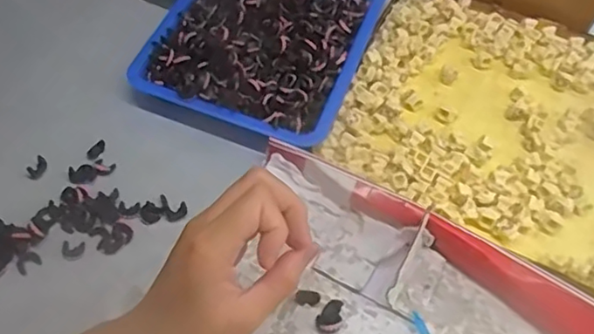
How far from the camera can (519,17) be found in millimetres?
550

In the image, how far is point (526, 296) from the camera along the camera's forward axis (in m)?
0.40

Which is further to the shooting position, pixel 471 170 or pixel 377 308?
pixel 471 170

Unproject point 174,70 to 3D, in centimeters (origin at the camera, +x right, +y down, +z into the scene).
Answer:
(-10.0, -7.8, 45.8)

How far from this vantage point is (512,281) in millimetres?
403

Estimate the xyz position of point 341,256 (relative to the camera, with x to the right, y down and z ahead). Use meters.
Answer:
(0.028, 0.061, 0.416)

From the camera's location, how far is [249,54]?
470mm

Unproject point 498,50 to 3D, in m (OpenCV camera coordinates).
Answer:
(0.172, -0.103, 0.533)

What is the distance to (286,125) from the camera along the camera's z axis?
452 mm

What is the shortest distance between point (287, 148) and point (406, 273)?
11.9 cm

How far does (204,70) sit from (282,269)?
0.20 meters

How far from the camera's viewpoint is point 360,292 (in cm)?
40.6

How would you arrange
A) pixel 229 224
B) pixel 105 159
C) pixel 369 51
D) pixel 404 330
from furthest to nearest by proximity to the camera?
pixel 369 51, pixel 105 159, pixel 404 330, pixel 229 224

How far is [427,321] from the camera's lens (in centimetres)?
40.1

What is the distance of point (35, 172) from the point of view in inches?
16.80

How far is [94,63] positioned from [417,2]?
298 mm

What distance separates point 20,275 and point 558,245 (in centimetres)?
37.1

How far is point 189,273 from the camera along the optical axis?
0.30m

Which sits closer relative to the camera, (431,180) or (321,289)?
(321,289)

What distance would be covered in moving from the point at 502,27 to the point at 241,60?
0.793 feet

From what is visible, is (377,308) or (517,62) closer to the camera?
(377,308)

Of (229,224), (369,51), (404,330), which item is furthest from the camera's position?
(369,51)

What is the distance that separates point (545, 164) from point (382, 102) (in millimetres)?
126
